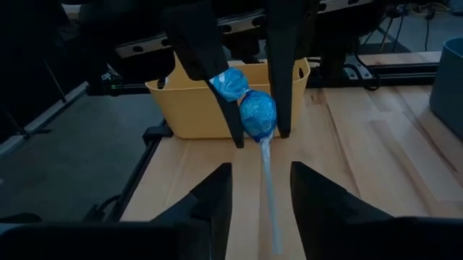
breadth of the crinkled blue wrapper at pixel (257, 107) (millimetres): 17
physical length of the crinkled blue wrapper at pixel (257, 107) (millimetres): 26
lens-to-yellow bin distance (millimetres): 376
